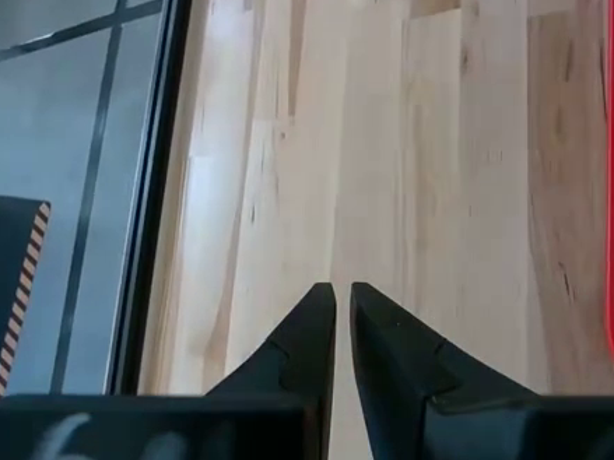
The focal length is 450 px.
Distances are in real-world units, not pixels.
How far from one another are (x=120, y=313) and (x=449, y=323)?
0.982 feet

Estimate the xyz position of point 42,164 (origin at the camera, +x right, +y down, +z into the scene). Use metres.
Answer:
(-1.304, -0.324, 2.208)

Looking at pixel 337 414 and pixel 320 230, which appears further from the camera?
pixel 320 230

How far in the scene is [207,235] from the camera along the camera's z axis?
40.7cm

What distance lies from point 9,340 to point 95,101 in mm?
1155

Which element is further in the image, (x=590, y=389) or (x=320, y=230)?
(x=320, y=230)

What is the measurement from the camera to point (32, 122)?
234.0 centimetres

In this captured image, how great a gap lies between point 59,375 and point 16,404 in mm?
2095

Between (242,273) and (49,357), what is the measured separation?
1.856 metres

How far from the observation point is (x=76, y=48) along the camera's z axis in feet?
7.483

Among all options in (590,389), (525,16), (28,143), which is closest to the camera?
(590,389)

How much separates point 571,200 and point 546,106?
0.065 m

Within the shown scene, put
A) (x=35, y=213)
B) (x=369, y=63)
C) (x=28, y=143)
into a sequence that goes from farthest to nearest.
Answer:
(x=28, y=143), (x=35, y=213), (x=369, y=63)

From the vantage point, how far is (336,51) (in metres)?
0.380

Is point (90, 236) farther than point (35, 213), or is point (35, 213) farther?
point (35, 213)

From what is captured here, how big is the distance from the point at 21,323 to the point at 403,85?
7.295 feet

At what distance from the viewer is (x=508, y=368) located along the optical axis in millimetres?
275

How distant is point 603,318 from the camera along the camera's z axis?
0.846 ft

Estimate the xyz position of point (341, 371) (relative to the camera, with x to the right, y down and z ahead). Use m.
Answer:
(0.025, 0.101, 0.324)

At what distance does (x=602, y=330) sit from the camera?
0.257 metres

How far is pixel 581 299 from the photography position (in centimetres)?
26.5

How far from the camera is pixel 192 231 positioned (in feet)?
1.365

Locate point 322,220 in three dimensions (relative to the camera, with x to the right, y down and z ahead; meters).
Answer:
(0.012, -0.008, 0.355)
